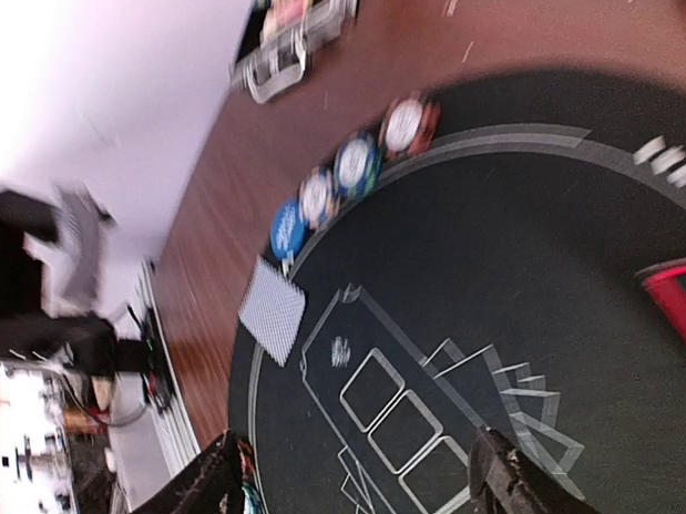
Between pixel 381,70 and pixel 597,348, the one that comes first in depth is pixel 597,348.
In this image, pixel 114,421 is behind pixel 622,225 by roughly six hundred twenty-two millimetres.
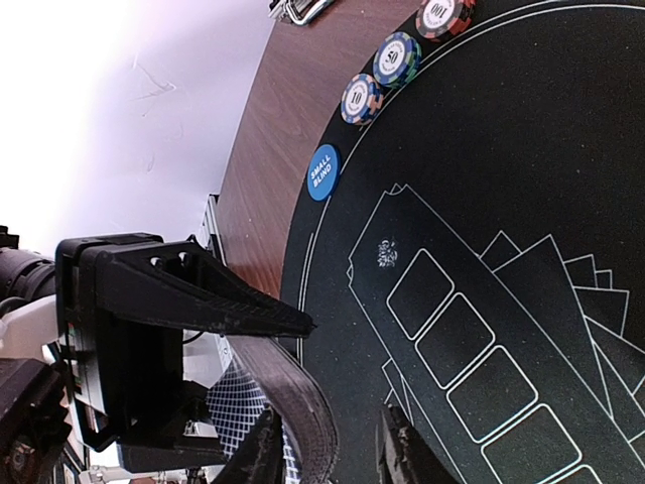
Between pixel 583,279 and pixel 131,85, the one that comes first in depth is pixel 583,279.
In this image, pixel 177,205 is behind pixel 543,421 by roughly five hundred eighty millimetres.
